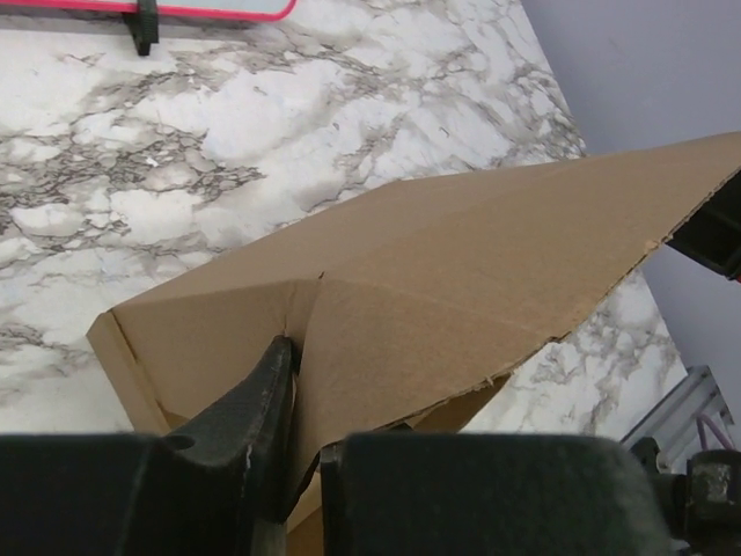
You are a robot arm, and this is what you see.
Depth reading at the cardboard located at (449, 271)?

approx. 11.4 cm

Does the cardboard located at (449, 271) appear on the left or right relative to the tool tip?

right

